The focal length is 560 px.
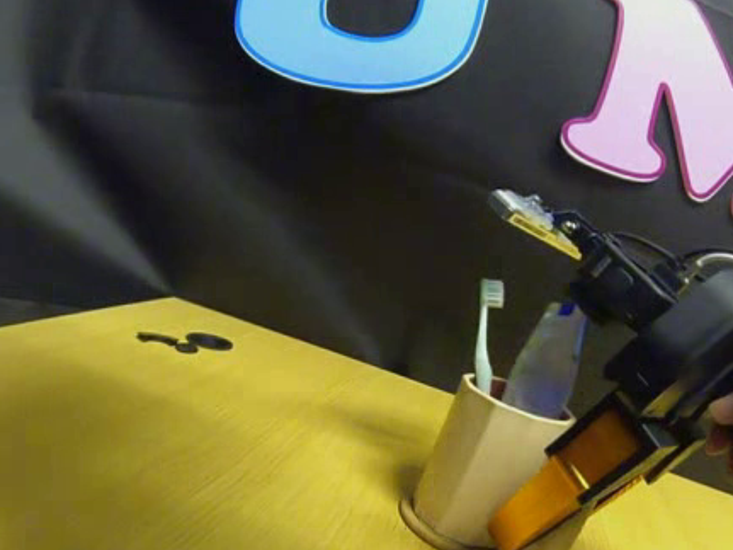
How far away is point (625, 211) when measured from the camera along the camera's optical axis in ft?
1.832

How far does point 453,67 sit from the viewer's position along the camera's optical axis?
0.561 m

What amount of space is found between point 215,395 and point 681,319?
363 millimetres

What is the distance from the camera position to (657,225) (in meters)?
0.552

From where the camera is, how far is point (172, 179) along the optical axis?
64.2 cm

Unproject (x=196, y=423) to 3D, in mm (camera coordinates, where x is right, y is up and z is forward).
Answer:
(-126, -122, 374)

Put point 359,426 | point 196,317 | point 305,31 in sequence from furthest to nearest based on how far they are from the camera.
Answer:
point 196,317
point 305,31
point 359,426

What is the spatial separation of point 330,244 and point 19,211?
1.320 feet

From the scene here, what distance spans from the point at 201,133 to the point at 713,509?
808 mm

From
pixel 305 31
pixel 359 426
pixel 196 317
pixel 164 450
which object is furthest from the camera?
pixel 196 317

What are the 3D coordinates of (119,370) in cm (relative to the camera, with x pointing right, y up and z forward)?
(-21.2, -8.7, 42.7)

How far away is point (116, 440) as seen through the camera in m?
0.311

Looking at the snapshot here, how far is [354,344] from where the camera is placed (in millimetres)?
678

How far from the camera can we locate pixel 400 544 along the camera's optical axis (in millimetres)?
294

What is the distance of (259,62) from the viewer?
0.590 m

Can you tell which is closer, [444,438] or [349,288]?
[444,438]

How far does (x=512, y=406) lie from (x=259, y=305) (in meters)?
0.439

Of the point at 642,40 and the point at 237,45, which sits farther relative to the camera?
the point at 237,45

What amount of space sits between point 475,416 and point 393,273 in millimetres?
351

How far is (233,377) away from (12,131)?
1.574ft

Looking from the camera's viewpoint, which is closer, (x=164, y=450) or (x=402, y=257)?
(x=164, y=450)

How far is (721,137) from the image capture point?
0.513 metres

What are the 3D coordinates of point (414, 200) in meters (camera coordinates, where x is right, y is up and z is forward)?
(0.054, 0.097, 0.612)
